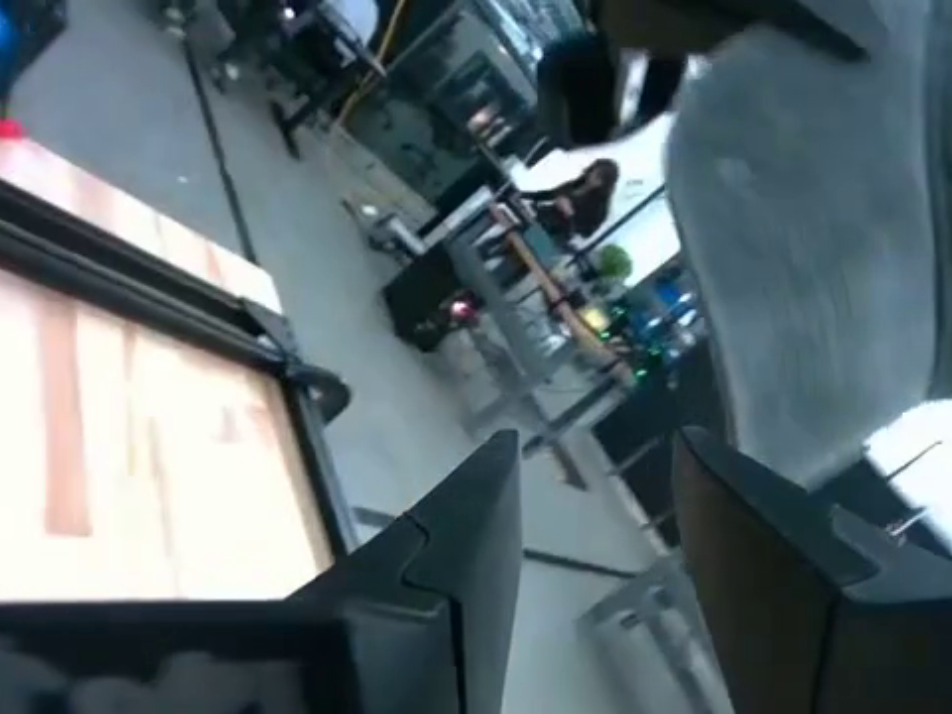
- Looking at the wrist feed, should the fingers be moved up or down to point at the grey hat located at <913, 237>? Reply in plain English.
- Up, in its own frame.
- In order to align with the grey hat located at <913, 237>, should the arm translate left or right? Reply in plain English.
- For the grey hat located at <913, 237>, it's right.
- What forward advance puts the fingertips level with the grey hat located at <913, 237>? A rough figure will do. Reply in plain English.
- 82 millimeters along the approach axis.
